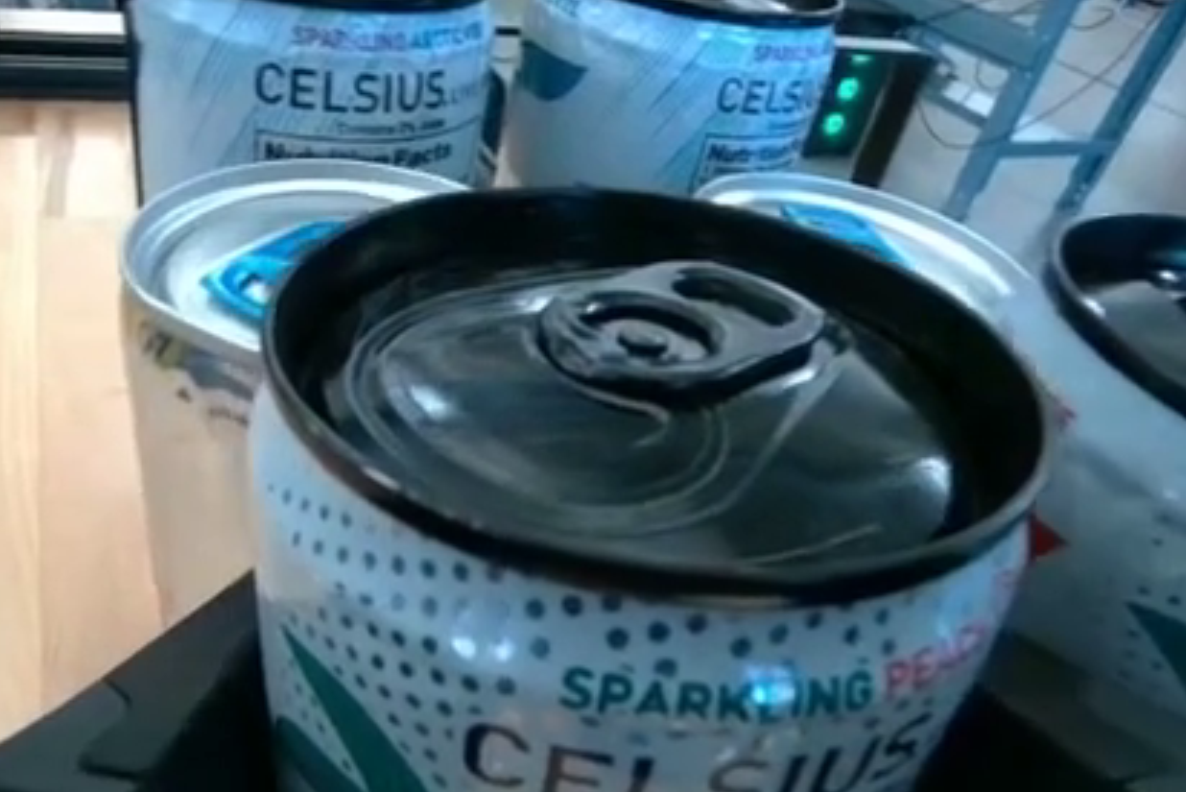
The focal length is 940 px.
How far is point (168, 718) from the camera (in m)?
0.070
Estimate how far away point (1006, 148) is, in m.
2.912
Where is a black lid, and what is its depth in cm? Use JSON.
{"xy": [649, 396], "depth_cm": 7.5}
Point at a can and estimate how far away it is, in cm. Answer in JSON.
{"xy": [675, 56], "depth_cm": 15.4}
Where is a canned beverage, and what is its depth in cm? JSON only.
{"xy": [309, 41], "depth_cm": 13.0}
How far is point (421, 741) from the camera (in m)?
0.064
